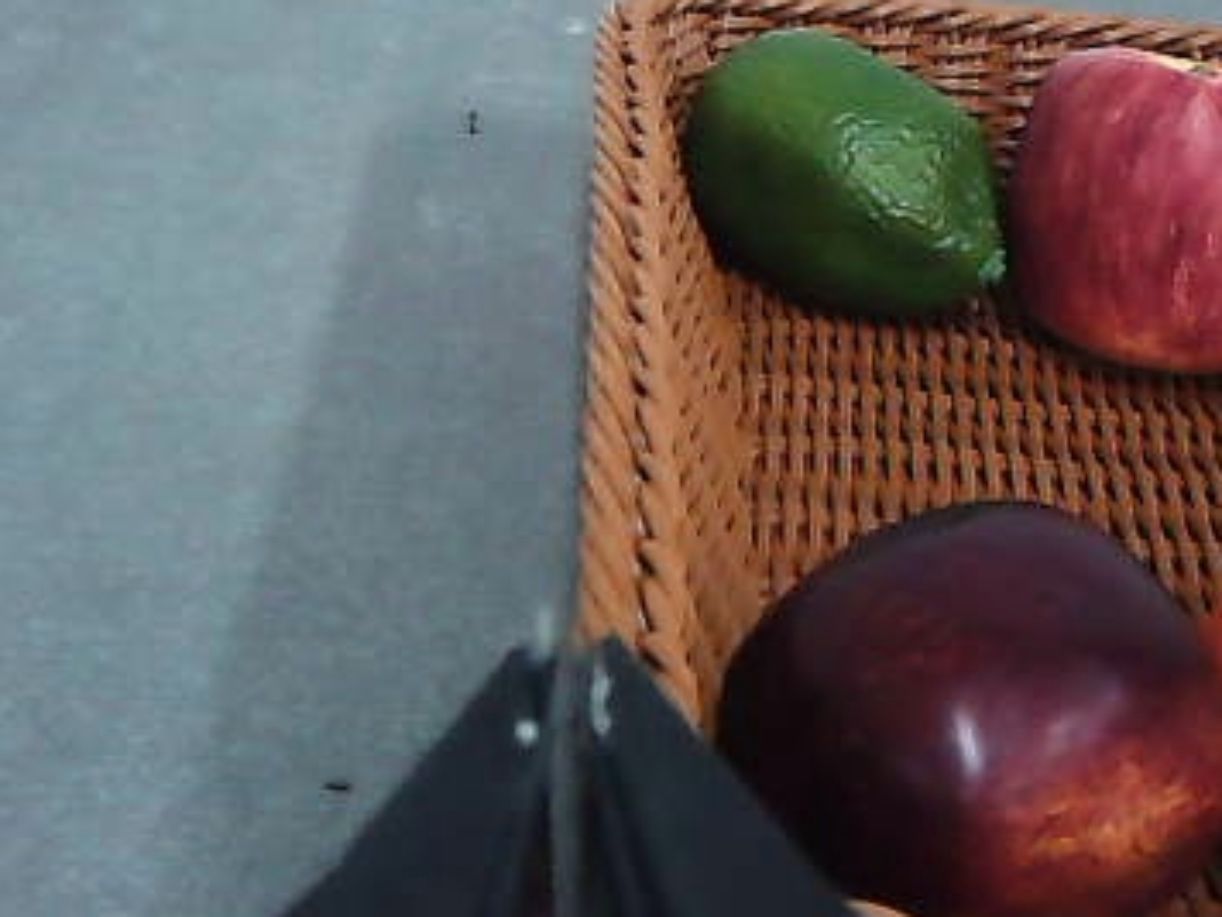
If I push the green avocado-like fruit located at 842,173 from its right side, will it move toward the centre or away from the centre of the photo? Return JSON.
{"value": "toward the centre"}
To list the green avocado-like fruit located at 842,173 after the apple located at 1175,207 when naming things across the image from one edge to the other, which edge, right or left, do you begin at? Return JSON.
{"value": "right"}
